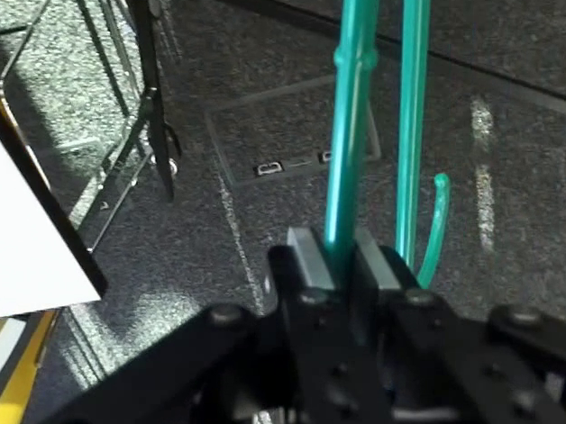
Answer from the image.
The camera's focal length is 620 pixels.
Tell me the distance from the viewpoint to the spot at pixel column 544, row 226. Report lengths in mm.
1466

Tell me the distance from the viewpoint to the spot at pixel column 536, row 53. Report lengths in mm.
1225

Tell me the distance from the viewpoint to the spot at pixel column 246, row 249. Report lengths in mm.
1553

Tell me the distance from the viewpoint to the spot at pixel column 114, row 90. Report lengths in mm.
1298

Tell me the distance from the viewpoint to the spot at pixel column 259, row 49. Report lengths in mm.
1240

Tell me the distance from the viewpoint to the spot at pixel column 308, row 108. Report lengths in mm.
1315

